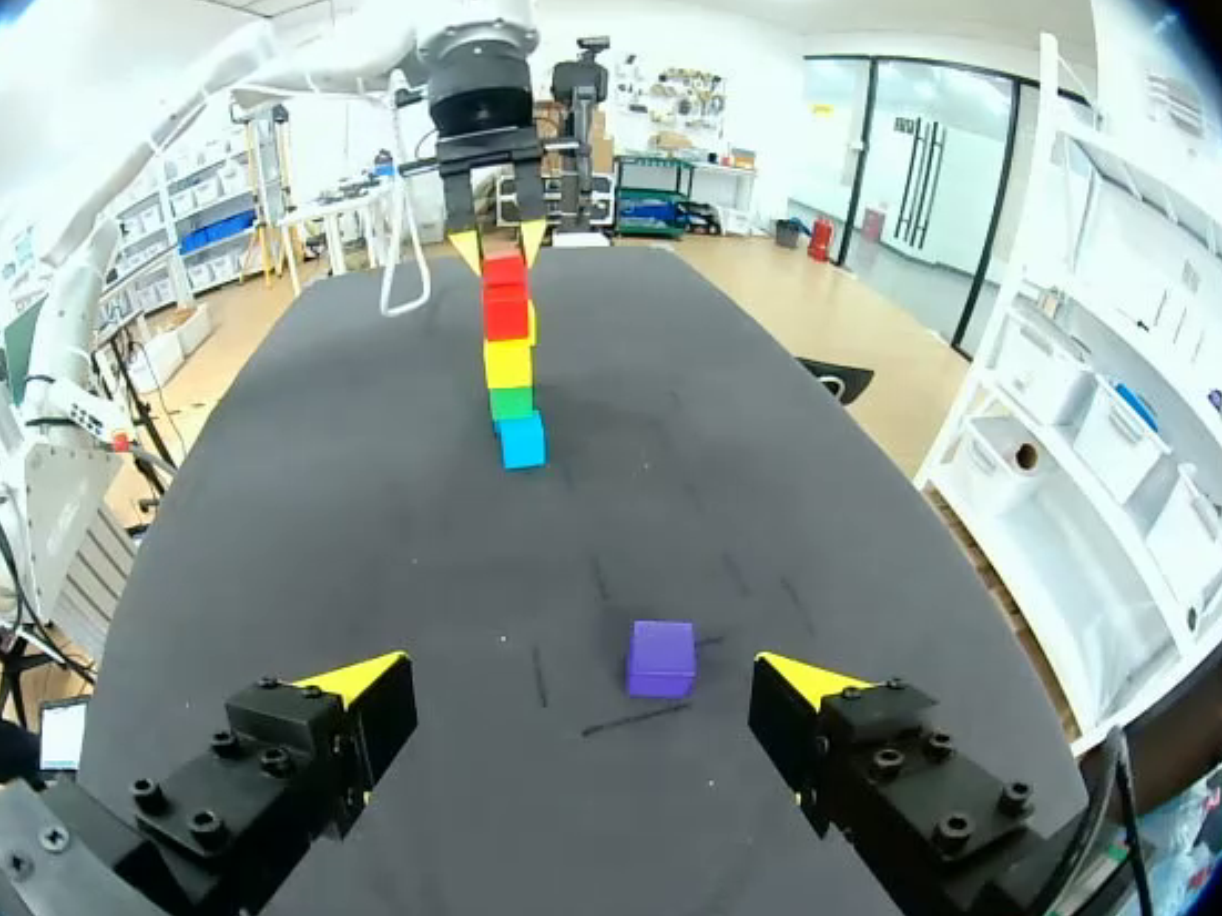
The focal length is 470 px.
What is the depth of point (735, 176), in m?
3.469
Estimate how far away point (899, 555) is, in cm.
29.2
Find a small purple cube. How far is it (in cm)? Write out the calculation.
Position in the image: (662, 646)
Edges: (628, 659), (695, 659)
Size in pixels = 695 − 628 = 67 px
Actual size ≈ 3.1 cm
Depth = focal length × actual size ÷ size in pixels = 470 × 3.1 ÷ 67 = 21.7 cm
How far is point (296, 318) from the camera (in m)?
0.561
